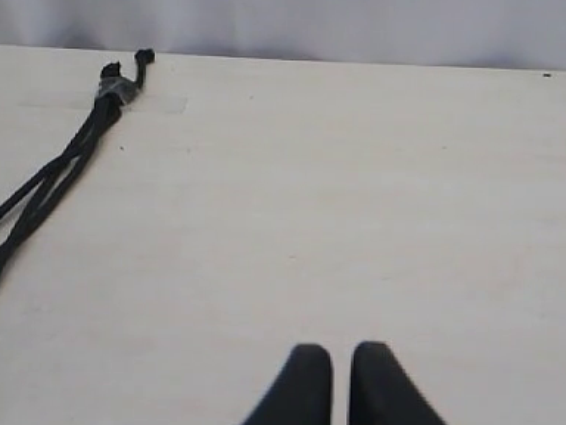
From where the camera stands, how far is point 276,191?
51.3cm

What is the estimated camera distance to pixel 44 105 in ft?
2.065

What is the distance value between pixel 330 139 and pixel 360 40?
0.164m

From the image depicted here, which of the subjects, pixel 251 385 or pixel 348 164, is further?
pixel 348 164

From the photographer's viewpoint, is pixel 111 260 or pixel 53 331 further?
pixel 111 260

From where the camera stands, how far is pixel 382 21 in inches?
26.81

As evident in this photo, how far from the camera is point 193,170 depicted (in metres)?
0.537

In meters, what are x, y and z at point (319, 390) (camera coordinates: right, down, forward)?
(0.005, 0.024, 0.097)

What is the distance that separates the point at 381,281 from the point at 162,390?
5.62 inches

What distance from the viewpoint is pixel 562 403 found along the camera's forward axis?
13.74 inches

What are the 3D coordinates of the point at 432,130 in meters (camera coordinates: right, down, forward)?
(0.121, -0.066, 0.584)

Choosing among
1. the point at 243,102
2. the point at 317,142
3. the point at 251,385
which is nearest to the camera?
the point at 251,385

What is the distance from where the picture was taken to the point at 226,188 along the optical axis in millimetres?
518

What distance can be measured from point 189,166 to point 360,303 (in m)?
0.193

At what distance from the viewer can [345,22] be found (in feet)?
2.255

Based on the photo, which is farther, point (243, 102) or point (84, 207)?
point (243, 102)

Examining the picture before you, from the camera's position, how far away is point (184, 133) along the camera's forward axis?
585 millimetres

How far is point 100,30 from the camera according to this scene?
729 millimetres

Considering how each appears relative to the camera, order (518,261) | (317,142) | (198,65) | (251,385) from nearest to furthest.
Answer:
(251,385) → (518,261) → (317,142) → (198,65)

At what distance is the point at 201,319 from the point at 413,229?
0.154 meters

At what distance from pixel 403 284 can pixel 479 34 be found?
13.51 inches

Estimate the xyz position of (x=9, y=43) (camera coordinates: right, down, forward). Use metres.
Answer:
(-0.273, -0.169, 0.752)

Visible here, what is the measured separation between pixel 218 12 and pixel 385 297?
39.0cm
